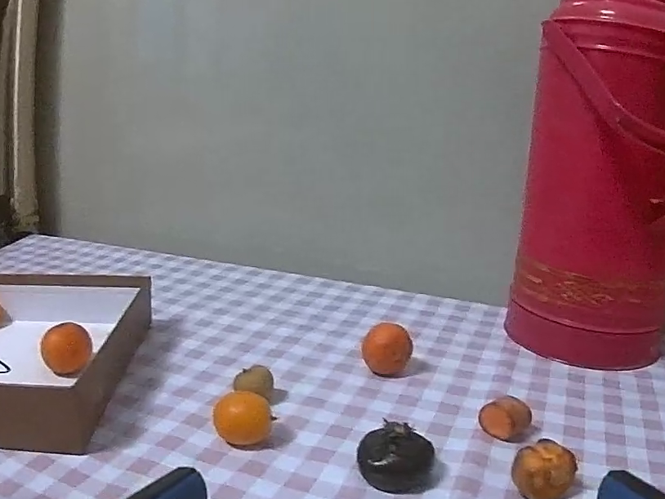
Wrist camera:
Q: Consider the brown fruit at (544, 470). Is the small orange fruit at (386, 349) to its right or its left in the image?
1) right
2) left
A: 2
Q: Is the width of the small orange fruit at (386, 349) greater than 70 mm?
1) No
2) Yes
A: 1
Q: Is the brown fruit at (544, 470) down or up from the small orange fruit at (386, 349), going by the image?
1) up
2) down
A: 2
